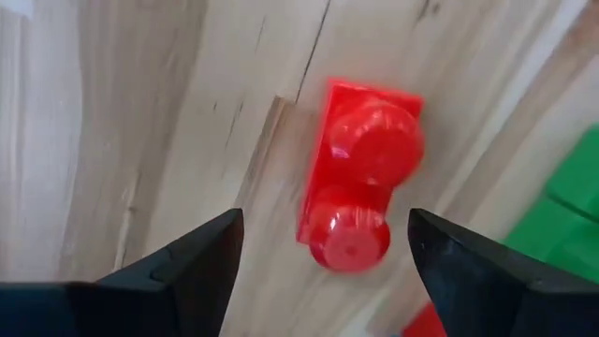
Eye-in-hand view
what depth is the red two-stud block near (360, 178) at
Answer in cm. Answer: ~9.4 cm
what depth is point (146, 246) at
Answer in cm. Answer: ~14.3 cm
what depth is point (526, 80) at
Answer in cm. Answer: ~11.4 cm
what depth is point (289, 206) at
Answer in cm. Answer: ~13.5 cm
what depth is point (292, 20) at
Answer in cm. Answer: ~10.6 cm
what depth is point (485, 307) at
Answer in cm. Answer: ~6.9 cm
